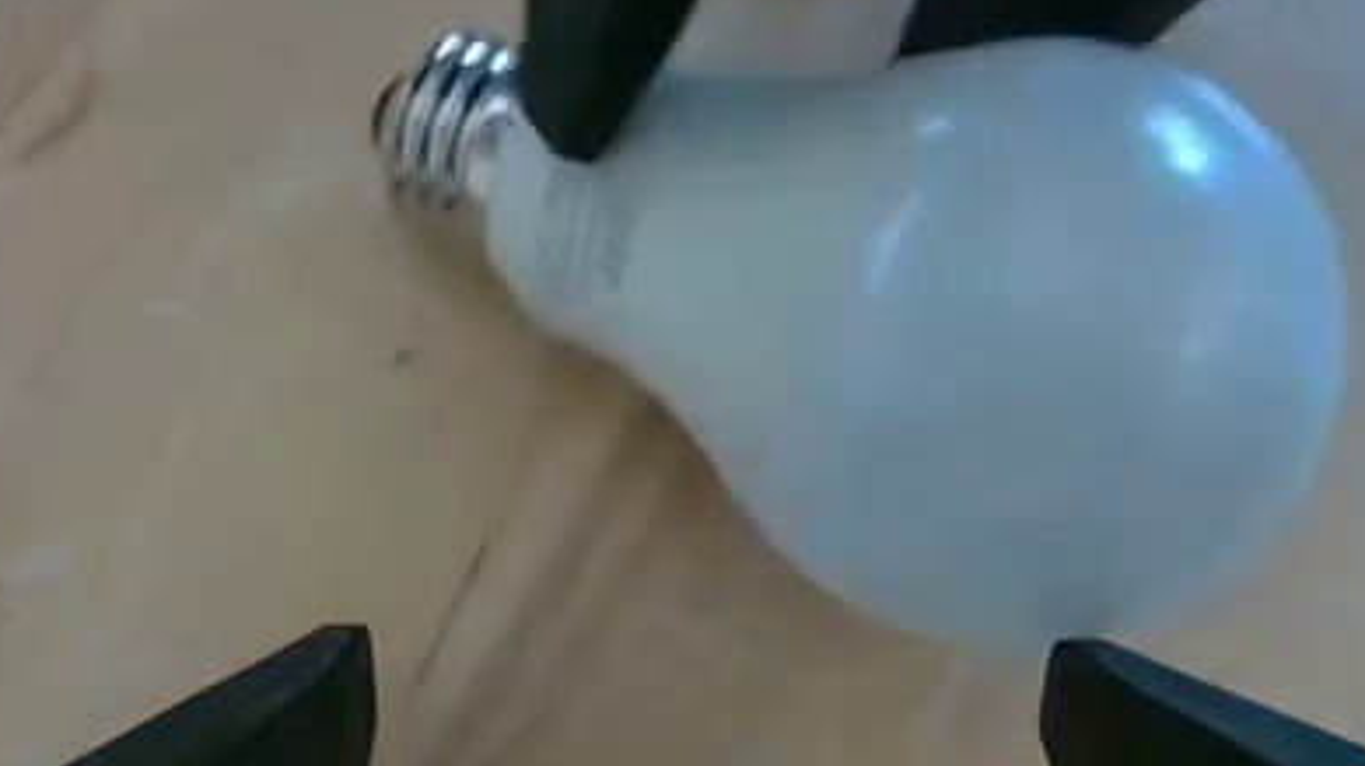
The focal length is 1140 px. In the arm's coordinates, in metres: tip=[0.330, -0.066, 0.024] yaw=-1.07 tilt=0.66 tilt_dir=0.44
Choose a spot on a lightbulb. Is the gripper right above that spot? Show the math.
Lightbulb: pixel (932, 323)
Going straight down, the gripper lands at: (644, 721)
Gap right in the image ~ 0.018 m
Gap up in the image ~ 0.027 m
Image right, in the arm's axes = (cos(yaw), sin(yaw)) = (cos(-1.07), sin(-1.07)) = (0.480, -0.877)
Image up, in the arm's axes = (-sin(yaw), cos(yaw)) = (0.877, 0.480)
Move = gap right * image right + gap up * image up = 0.018 * (0.480, -0.877) + 0.027 * (0.877, 0.480) = (0.032, -0.003) m
New position = tip + move = (0.330, -0.066) + (0.032, -0.003) = (0.362, -0.069) m
Distance to move = sqrt(0.032**2 + (-0.003)**2) = 0.032 m
Lined up (within 0.02 m)? 0.032 >= 0.02, so no
